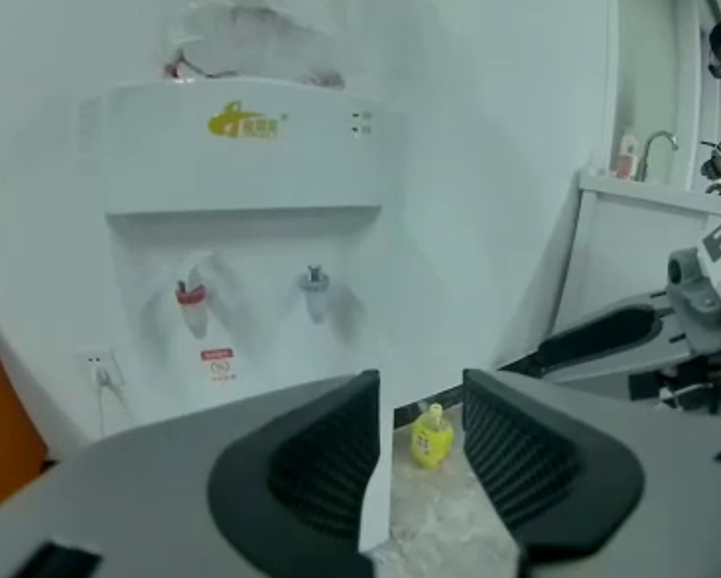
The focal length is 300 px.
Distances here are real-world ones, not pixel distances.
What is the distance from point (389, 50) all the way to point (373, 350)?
539 millimetres

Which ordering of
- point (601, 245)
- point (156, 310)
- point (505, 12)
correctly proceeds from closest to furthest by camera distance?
1. point (156, 310)
2. point (505, 12)
3. point (601, 245)

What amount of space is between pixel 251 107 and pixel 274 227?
11.5cm

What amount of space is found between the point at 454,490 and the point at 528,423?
81.6 centimetres

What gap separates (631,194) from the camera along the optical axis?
2.055 ft

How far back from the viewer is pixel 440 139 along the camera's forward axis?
0.570 metres

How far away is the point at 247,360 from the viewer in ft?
1.106

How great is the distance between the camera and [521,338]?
3.140 feet

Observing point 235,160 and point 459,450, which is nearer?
point 235,160

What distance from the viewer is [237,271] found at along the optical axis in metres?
0.294

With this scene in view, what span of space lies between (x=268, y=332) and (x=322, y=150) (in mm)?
201

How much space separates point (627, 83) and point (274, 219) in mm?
1904

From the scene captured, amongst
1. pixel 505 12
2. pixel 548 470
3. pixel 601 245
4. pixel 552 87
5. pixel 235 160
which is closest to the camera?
pixel 548 470

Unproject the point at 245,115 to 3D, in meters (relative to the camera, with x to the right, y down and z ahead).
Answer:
(-0.097, -0.132, 0.207)

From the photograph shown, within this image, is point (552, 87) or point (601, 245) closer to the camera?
point (552, 87)

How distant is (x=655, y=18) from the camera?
2.719ft

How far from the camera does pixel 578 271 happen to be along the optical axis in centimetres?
85.7

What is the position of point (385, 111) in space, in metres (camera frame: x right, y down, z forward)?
(0.018, -0.160, 0.238)

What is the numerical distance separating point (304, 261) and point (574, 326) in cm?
26.0

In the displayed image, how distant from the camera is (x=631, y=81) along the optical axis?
3.077ft

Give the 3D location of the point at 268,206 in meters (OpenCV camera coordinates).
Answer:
(-0.078, -0.067, 0.243)

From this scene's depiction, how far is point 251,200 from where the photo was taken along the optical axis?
0.236 m

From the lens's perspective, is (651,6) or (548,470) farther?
(651,6)
